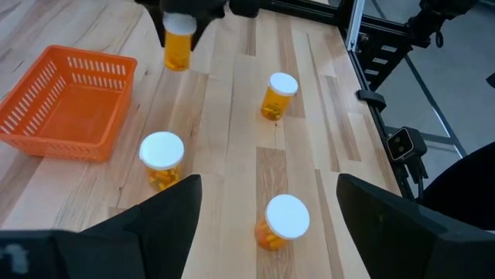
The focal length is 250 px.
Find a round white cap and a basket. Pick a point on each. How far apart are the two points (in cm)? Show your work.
Round white cap: at (282, 82), depth ≈ 37.6 cm
Basket: at (64, 107), depth ≈ 34.0 cm
Offset in the image plane ≈ 30.6 cm
Depth offset = 37.6 − 34.0 = 3.6 cm
Total distance = √(offset in the image plane² + depth offset²) = √(30.6² + 3.6²) = 30.8 cm
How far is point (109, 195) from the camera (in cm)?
28.8
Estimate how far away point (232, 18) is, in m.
0.583
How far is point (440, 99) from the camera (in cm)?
215.5
